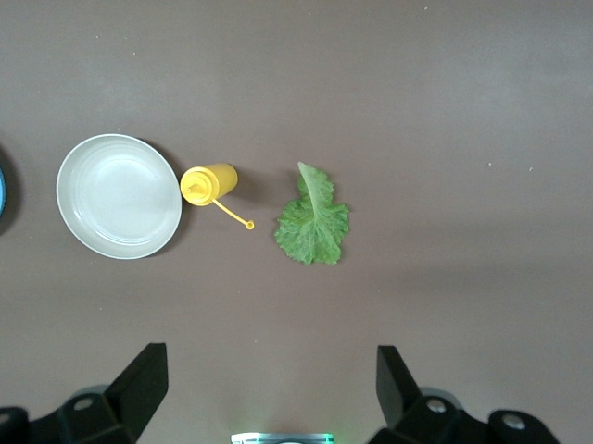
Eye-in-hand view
[INFO] range delta the leaf at 313,219 minus the bottle at 208,182: 5.4 inches
[INFO] Euclidean the bottle at 208,182–the leaf at 313,219: 7.6 inches
[INFO] the beige plate at 119,196 depth: 22.6 inches
[INFO] pixel 412,221 camera range: 22.8 inches
[INFO] pixel 33,121 z-depth: 22.0 inches
[INFO] pixel 533,167 depth (from camera): 21.8 inches
[INFO] sensor-to-pixel 199,249 distance: 23.5 inches
[INFO] pixel 271,250 depth value: 23.4 inches
